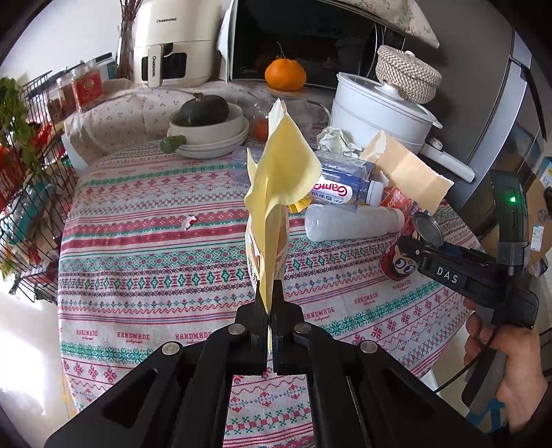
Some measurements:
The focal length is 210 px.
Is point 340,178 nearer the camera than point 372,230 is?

Yep.

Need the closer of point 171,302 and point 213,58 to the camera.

Point 171,302.

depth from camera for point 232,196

About 31.3cm.

